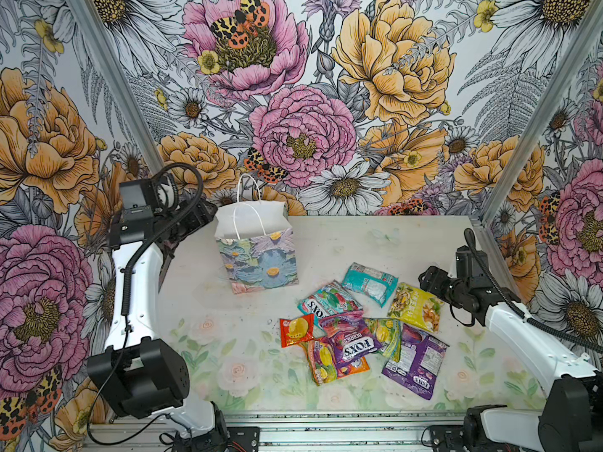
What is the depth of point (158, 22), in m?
0.78
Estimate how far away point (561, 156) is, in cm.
89.7
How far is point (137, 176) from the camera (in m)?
0.99
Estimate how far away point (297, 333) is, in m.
0.92
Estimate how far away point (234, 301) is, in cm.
101.4
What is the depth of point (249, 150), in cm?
105.3
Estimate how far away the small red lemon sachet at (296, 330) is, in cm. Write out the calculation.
Endpoints: (279, 333), (314, 328)
Physical span ≈ 10.3 cm
Span in the image = √((314 - 279)² + (333 - 328)²) = 35 px
Focal length ≈ 320 px
Depth = focal length · physical span / span in the image = 320 · 10.3 / 35 = 94.2 cm
